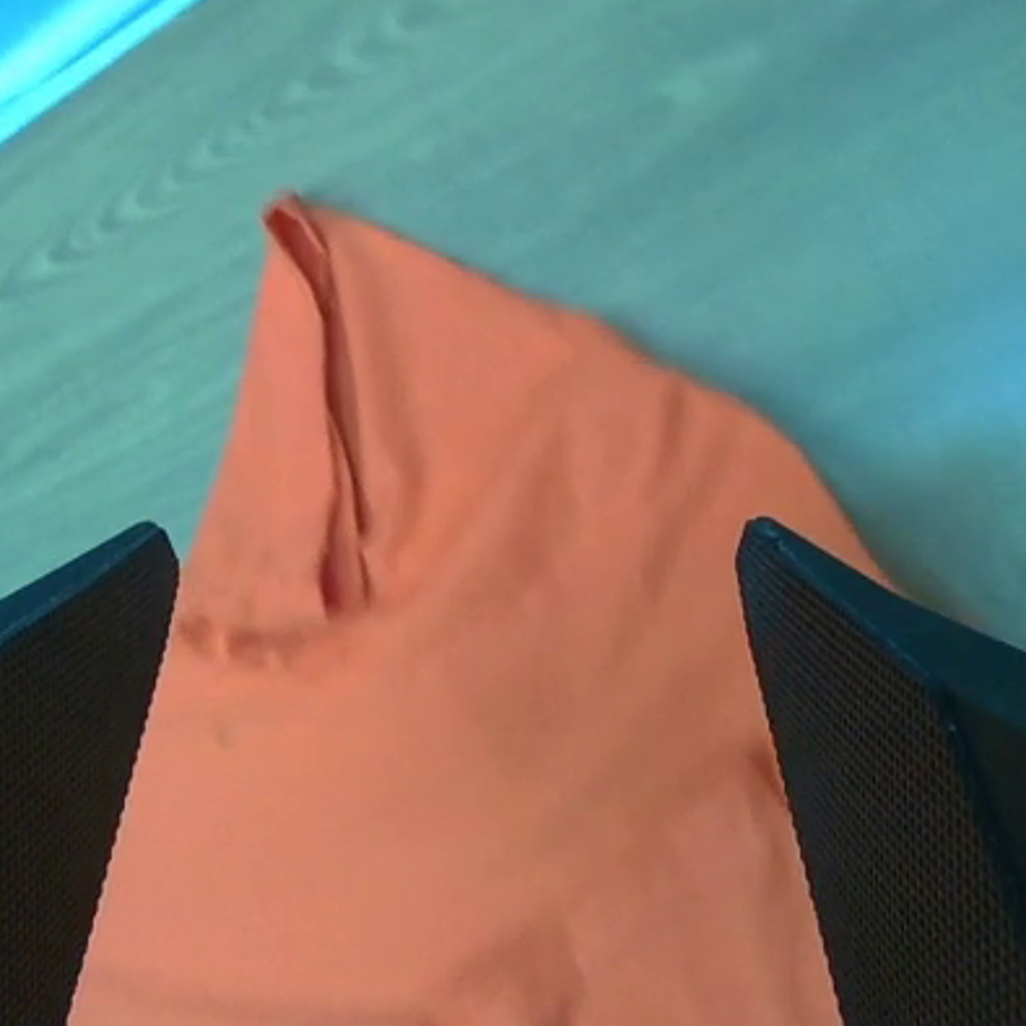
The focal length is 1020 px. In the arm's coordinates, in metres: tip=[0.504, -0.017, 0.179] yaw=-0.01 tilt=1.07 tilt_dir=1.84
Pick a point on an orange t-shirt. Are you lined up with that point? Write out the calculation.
Orange t-shirt: at (458, 780)
Spot straight below the gripper: (711, 539)
Gap right in the image ≈ -0.084 m
Gap up in the image ≈ -0.074 m
Image right, in the arm's axes = (cos(yaw), sin(yaw)) = (cos(-0.01), sin(-0.01)) = (1.000, -0.010)
Image up, in the arm's axes = (-sin(yaw), cos(yaw)) = (0.010, 1.000)
Move = gap right × image right + gap up × image up = -0.084 × (1.000, -0.010) + (-0.074) × (0.010, 1.000) = (-0.085, -0.073) m
Goal = tip + move = (0.504, -0.017) + (-0.085, -0.073) = (0.419, -0.090) m
Distance to move = √((-0.085)² + (-0.073)²) = 0.112 m
Lined up (within 0.02 m)? 0.112 ≥ 0.02, so no
